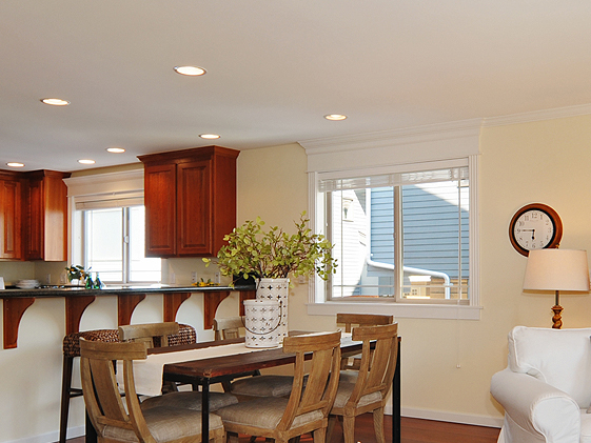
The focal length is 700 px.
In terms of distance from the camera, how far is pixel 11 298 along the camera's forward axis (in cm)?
452

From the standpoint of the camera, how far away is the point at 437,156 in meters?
5.36

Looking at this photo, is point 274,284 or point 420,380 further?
point 420,380

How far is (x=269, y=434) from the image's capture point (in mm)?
3385

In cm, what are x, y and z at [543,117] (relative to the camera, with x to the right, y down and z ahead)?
(173, -72, 488)

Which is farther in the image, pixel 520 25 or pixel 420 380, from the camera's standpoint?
pixel 420 380

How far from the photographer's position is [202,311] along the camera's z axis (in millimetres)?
5916

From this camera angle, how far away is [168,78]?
420 cm

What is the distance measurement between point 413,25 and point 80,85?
2.14 metres

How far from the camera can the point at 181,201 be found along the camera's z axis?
650cm

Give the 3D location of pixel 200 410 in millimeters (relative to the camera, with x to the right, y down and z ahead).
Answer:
(-465, 941, 3440)

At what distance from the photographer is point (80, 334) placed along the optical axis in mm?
4578

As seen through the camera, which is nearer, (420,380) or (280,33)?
(280,33)

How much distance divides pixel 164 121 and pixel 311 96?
133cm

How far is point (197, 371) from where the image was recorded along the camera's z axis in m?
3.20

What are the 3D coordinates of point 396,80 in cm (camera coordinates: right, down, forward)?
(60, -81, 415)

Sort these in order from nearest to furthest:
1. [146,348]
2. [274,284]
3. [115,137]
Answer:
[146,348], [274,284], [115,137]

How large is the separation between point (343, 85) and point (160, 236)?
296 centimetres

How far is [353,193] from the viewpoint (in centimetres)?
588

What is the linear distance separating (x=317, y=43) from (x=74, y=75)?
1.50m

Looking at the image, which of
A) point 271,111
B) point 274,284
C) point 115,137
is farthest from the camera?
point 115,137

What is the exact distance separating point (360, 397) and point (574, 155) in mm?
2267

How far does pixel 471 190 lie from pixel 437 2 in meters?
2.40
